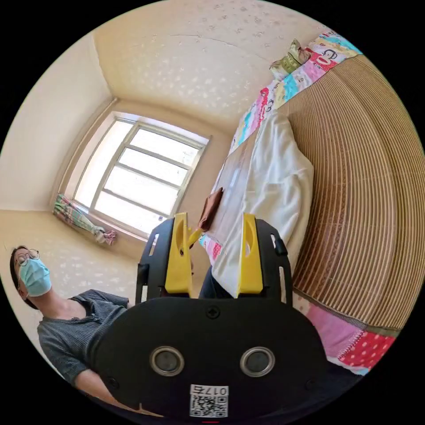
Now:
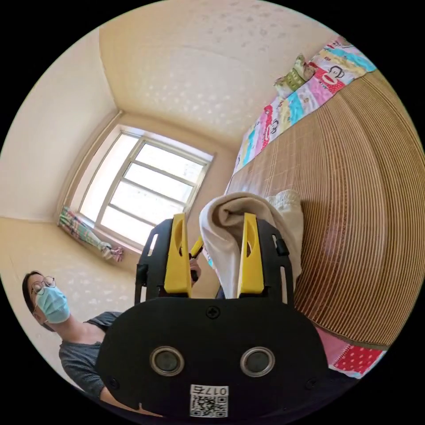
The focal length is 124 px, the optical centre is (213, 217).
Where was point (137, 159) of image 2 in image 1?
[131, 143]
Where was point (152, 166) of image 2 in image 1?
[146, 150]
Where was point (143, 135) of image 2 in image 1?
[137, 121]
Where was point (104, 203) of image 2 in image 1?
[98, 188]
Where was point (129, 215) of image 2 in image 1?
[122, 200]
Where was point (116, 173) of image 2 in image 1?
[110, 158]
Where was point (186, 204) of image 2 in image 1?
[180, 187]
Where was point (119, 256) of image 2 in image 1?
[112, 240]
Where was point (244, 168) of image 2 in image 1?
[239, 148]
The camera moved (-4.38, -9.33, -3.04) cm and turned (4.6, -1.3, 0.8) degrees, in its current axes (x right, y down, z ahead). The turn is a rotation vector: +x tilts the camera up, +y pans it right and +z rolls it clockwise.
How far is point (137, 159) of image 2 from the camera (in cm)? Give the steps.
In image 1: (131, 143)
Lens distortion: too large to triangulate
Estimated depth ~ 184.2 cm
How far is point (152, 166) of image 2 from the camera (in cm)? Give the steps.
In image 1: (146, 150)
Lens distortion: too large to triangulate
Estimated depth ~ 186.7 cm
